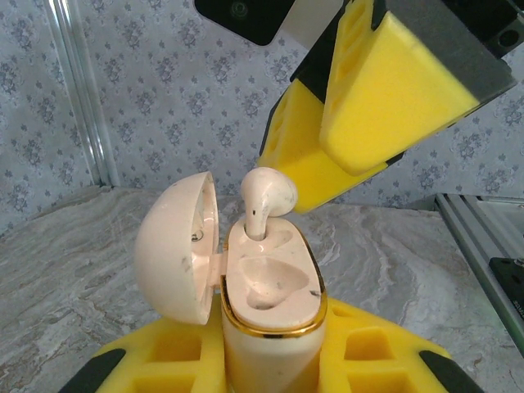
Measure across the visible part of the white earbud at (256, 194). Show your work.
Actual size ≈ 1.2 cm
Edge pixels: (242, 181), (277, 215)
Size in pixels = √((277 − 242)² + (215 − 181)²) = 49 px
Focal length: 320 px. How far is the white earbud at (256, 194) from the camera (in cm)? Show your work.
Depth = focal length × actual size ÷ size in pixels = 320 × 1.2 ÷ 49 = 7.8 cm
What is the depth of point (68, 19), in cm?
60.5
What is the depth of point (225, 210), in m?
0.57
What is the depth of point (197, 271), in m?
0.07
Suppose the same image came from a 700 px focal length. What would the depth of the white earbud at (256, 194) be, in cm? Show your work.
Depth = focal length × actual size ÷ size in pixels = 700 × 1.2 ÷ 49 = 17.1 cm
